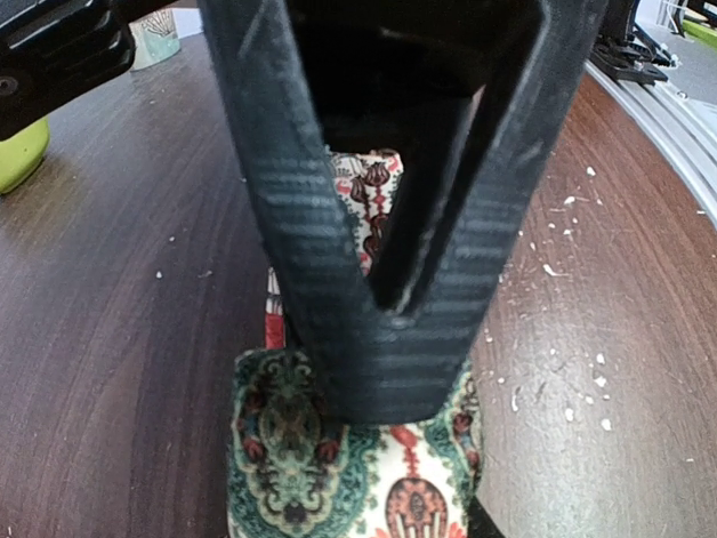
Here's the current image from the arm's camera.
- Figure out the depth difference between the spot at pixel (522, 465) and the closer spot at pixel (288, 432)
- Around 3.2 centimeters, I think.
- Estimate the camera's range to the spot at pixel (556, 462).
- Somewhere near 9.2 centimeters.
- Ranking the spot at pixel (673, 222) and the spot at pixel (658, 479) by distance from the camera, which comes out farther?
- The spot at pixel (673, 222), by depth.
